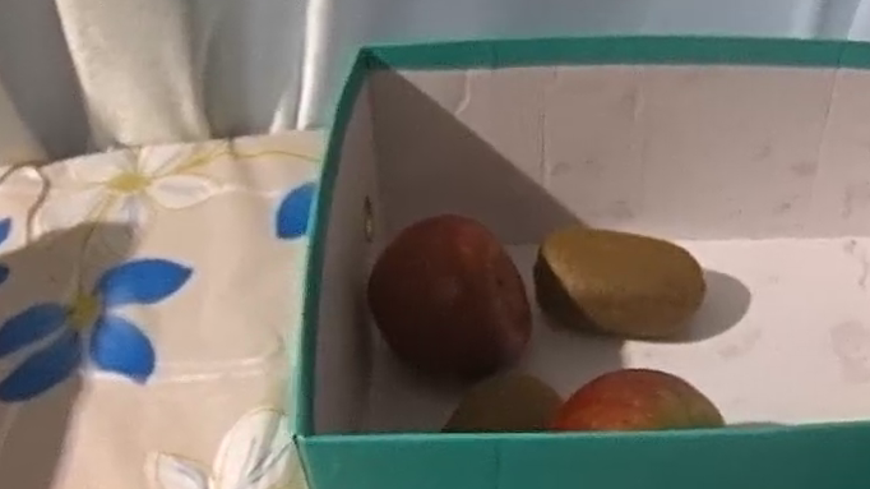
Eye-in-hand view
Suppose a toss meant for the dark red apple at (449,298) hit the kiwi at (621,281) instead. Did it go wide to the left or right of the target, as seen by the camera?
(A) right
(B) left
A
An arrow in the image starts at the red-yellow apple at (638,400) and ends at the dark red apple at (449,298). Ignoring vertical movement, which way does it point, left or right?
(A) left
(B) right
A
